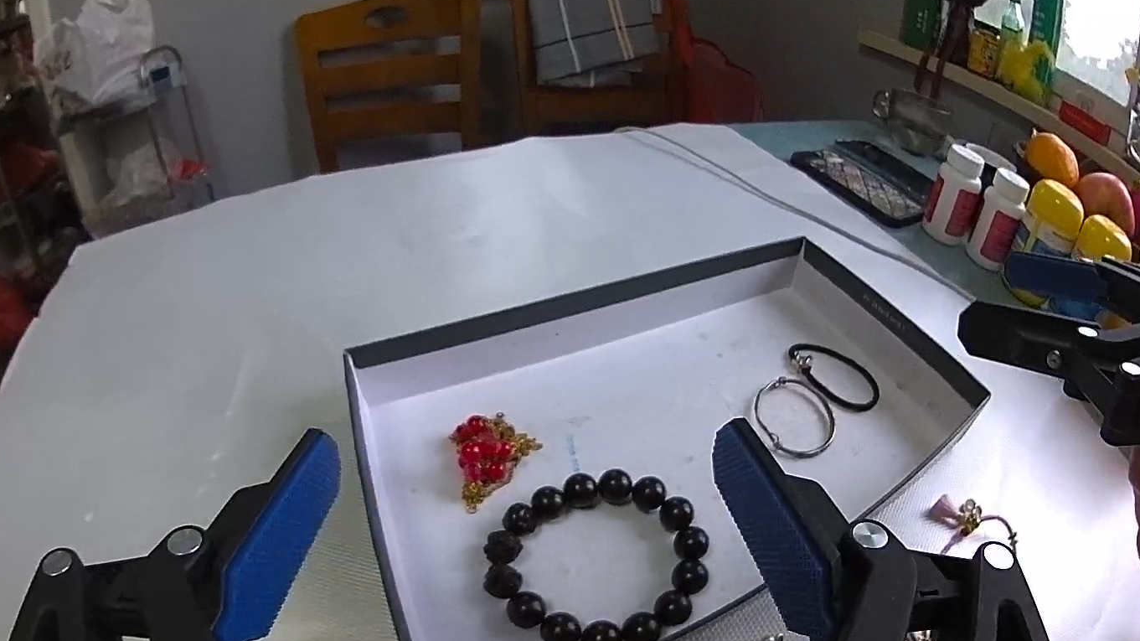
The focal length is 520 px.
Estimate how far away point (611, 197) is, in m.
0.441
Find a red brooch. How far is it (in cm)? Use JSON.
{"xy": [488, 444], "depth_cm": 21.1}
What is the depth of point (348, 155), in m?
1.134
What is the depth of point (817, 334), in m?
0.289
